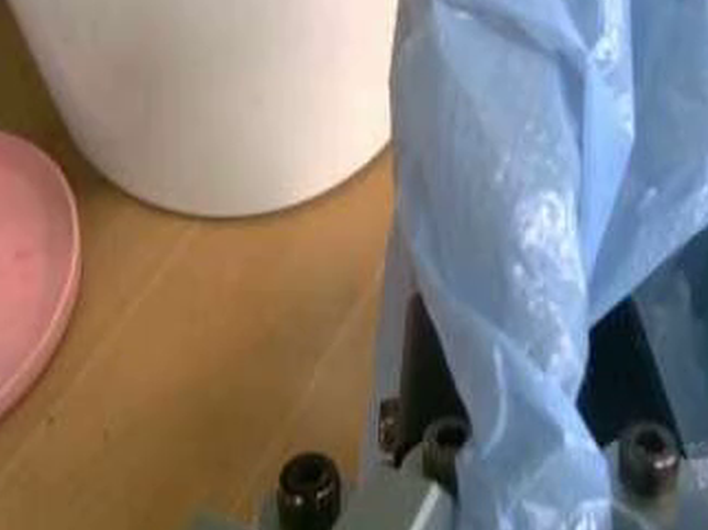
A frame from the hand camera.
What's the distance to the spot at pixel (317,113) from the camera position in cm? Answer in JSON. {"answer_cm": 53.6}
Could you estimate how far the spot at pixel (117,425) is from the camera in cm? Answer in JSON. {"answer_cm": 52.8}
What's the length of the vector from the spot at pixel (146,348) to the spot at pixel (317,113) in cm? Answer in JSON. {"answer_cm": 18.2}
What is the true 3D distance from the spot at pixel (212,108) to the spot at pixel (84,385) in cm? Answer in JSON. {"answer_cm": 17.6}
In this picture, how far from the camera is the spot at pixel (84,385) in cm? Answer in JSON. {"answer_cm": 54.1}
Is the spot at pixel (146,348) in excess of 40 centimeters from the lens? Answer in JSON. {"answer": true}
